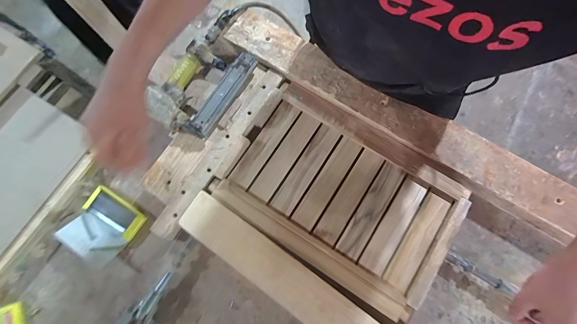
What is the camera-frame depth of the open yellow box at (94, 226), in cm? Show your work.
Edges: (128, 202), (78, 256)
Physical size across the view ≈ 14.9 cm
Size in pixels = √((128 − 78)² + (256 − 202)²) = 74 px
Focal length ≈ 280 px
Depth = focal length × physical size ÷ size in pixels = 280 × 14.9 ÷ 74 = 56.4 cm
